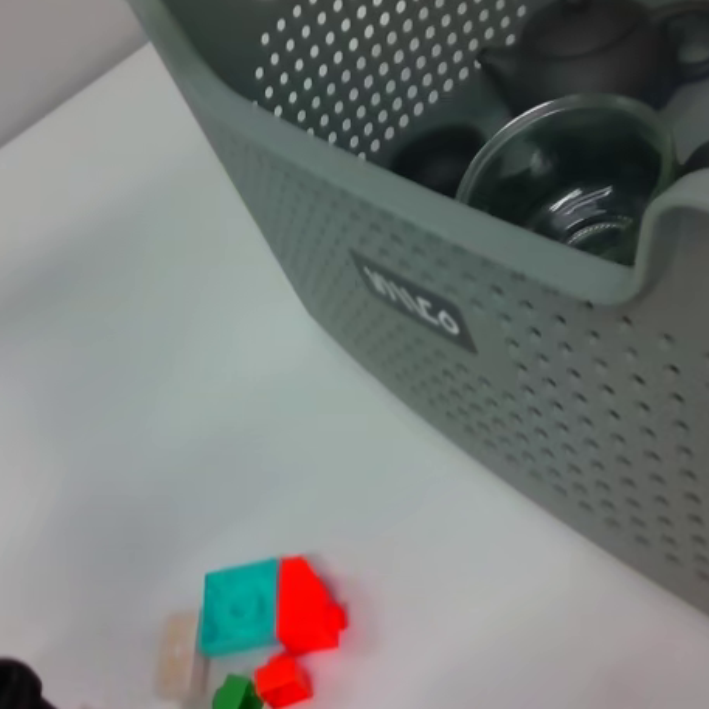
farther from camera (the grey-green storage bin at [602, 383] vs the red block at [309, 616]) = red block
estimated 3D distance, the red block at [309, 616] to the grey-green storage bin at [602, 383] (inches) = 6
